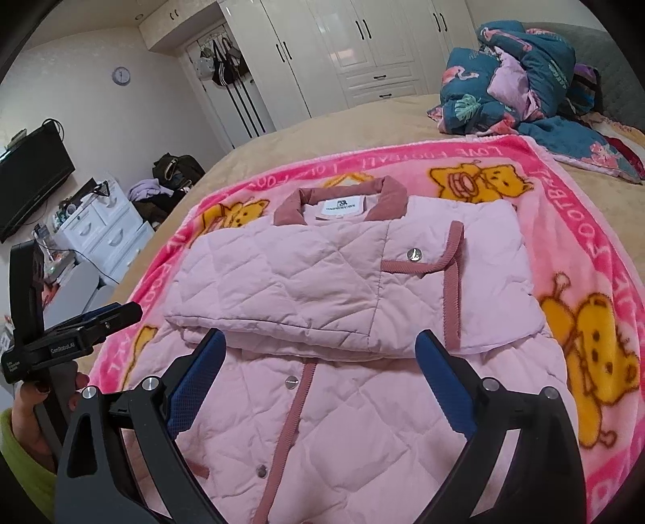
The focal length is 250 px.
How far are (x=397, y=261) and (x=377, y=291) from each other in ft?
0.120

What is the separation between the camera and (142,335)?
38.4cm

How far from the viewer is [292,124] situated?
2.285m

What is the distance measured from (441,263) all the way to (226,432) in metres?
0.267

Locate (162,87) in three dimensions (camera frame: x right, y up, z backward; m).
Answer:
(-1.818, 2.036, -1.828)

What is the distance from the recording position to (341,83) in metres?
1.943

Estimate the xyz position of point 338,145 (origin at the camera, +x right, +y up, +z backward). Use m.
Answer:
(0.064, 0.431, -0.818)

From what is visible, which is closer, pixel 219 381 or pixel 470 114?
pixel 219 381

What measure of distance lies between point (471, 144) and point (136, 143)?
251.5cm

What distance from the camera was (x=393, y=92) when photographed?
1953 millimetres

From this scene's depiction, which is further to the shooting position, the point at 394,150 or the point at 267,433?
the point at 394,150

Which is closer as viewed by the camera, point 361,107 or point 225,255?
point 225,255

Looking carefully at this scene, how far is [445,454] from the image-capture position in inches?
5.07

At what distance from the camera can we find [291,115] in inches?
87.24

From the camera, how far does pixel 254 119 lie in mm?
2770

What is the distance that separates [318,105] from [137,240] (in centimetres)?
204.5

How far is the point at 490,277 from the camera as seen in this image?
202mm
